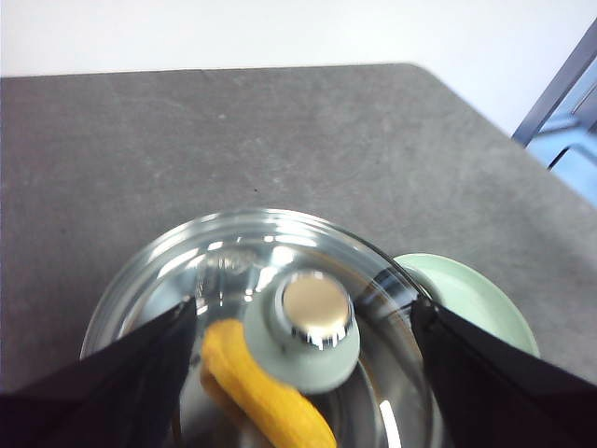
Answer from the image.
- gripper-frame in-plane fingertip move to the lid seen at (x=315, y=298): 0.6 cm to the right; 4.9 cm down
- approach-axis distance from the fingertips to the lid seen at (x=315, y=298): 9.1 cm
